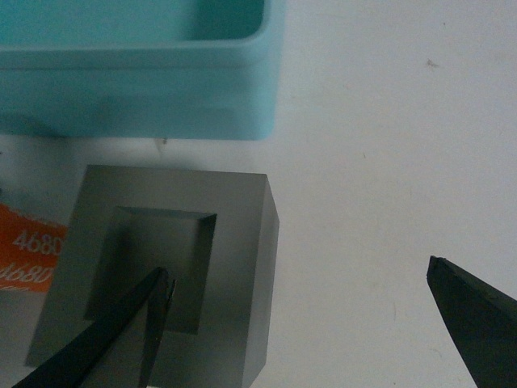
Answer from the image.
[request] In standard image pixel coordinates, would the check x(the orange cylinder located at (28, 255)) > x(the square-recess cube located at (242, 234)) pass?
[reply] no
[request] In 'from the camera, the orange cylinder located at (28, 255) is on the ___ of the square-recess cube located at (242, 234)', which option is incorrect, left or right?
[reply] right
